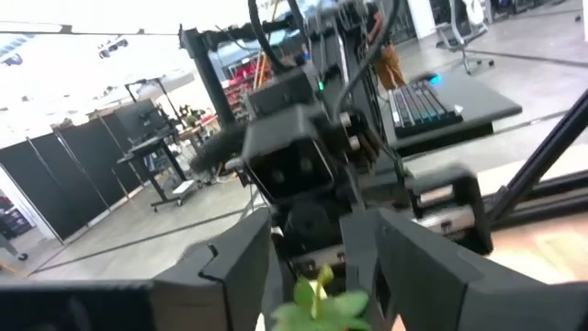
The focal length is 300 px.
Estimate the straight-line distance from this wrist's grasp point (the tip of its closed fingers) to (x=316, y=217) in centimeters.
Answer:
7.6

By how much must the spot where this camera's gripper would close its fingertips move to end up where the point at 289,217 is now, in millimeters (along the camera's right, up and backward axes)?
(-14, -12, -78)

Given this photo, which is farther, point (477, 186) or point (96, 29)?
point (96, 29)

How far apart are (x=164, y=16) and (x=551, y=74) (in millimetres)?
4514

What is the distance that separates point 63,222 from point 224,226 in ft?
10.29

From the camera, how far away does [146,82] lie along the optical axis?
180.16 inches

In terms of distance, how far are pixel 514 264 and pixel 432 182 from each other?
1.107 feet

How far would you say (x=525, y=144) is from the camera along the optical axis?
2177 millimetres

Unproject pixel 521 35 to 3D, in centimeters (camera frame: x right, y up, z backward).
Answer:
(356.4, 210.4, -466.4)

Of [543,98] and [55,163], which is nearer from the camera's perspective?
[543,98]

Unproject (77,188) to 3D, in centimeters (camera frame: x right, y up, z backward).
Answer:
(-334.8, -30.3, -450.5)

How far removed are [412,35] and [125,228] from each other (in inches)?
219.70

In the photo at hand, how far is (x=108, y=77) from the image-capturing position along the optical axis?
14.815 ft

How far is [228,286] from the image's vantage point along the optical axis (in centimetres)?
6.0

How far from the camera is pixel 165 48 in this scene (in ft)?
14.65

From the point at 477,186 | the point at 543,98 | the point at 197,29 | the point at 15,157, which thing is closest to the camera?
the point at 477,186

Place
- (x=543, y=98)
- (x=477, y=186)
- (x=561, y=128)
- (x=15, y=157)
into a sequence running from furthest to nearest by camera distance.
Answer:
(x=15, y=157), (x=543, y=98), (x=561, y=128), (x=477, y=186)

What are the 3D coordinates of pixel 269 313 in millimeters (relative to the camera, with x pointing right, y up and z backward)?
(-13, -70, -143)

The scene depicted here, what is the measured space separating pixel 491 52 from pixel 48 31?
563.7 cm

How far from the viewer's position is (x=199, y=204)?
3.71m

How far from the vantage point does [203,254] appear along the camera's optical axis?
2.74 inches

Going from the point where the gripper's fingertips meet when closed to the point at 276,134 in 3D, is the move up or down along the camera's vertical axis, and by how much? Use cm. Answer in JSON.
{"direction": "up", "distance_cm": 3.8}

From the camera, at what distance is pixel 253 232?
0.08 m

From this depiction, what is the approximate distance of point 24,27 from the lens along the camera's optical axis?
2702 mm

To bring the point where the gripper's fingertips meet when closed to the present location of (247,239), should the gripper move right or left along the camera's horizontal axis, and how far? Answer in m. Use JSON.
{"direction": "left", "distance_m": 0.023}

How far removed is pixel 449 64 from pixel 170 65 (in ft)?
13.73

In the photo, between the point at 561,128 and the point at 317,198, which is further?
the point at 561,128
